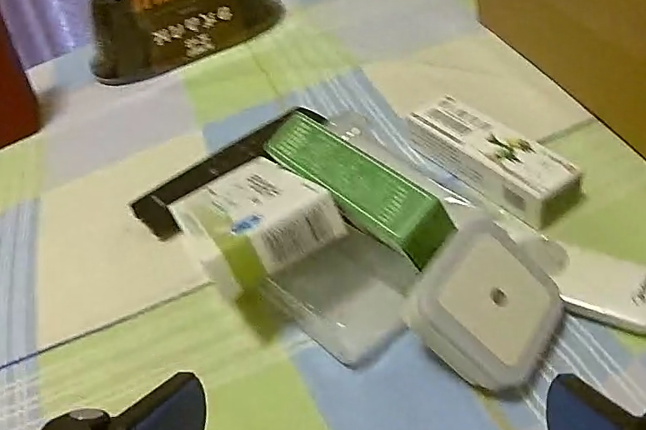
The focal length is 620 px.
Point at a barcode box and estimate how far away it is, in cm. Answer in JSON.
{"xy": [533, 182], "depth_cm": 35.3}
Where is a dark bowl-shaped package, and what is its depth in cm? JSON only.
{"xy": [167, 12], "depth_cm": 55.0}
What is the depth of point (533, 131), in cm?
43.4
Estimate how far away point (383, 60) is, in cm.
53.4
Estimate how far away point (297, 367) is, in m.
0.311
